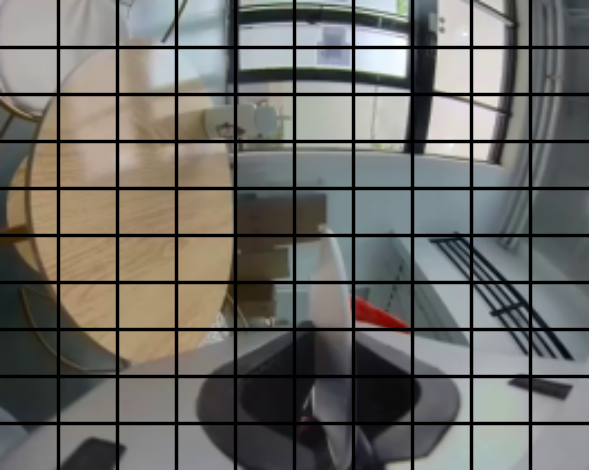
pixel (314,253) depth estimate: 3.03 m.
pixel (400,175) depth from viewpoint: 2.38 m.
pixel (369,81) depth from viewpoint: 2.03 m.
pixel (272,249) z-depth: 2.93 m.
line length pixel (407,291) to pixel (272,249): 2.11 m.
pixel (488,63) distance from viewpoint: 1.61 m.
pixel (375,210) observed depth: 2.64 m.
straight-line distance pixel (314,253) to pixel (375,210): 1.09 m.
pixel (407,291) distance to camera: 2.74 m.
